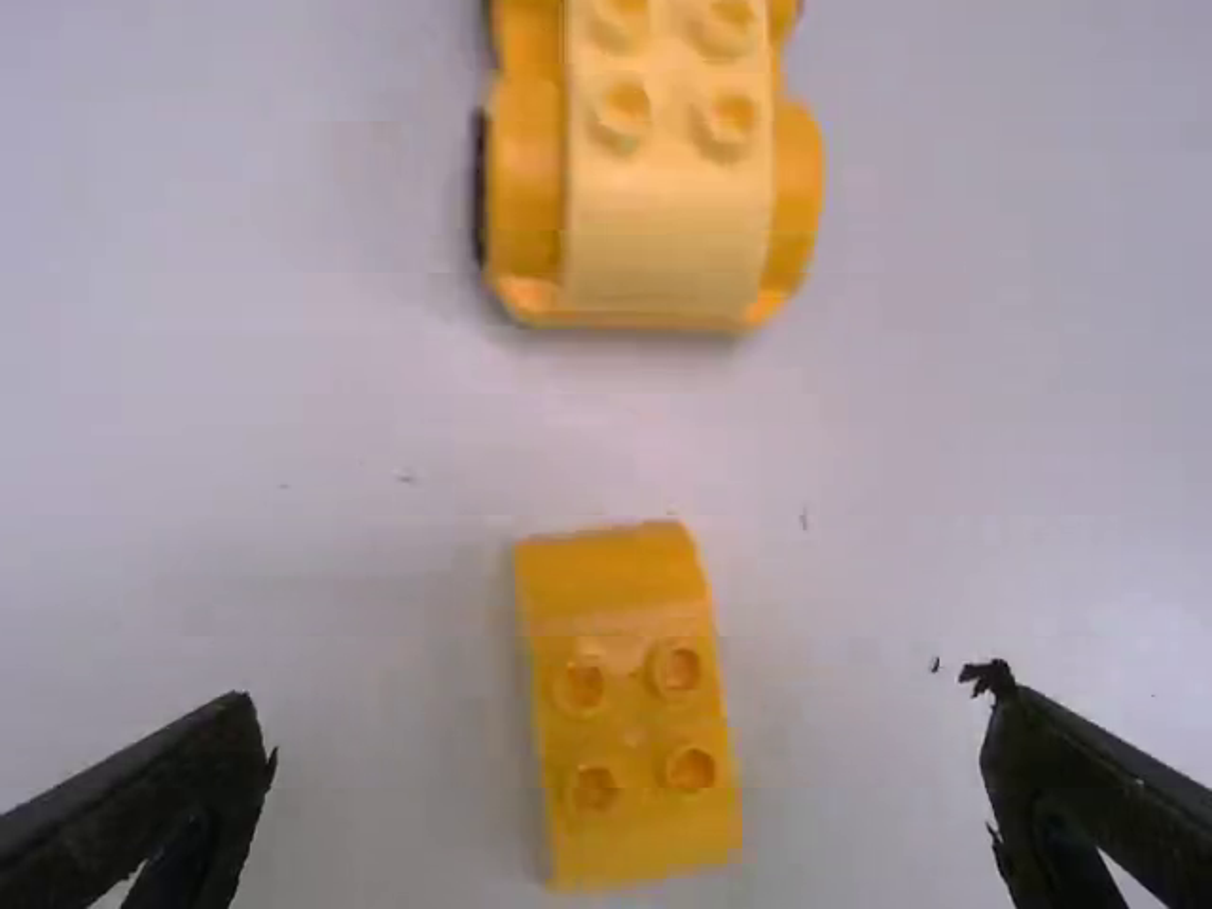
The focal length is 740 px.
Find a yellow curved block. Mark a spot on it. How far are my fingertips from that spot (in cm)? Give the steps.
Where the fingertips would meet: pixel (626, 730), depth: about 9.5 cm
Yellow curved block: pixel (654, 171), depth: about 11.0 cm
Forward = object depth - fingertip depth = 11.0 - 9.5 = 1.5 cm
Right of the fingertips: about 0.4 cm
Down from the fingertips: about -7.8 cm
Total distance = sqrt(forward^2 + right^2 + down^2) = sqrt(1.5^2 + 0.4^2 + (-7.8)^2) = 8.0 cm
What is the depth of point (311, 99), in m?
0.141
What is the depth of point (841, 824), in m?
0.145
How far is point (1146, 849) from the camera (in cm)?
6.7
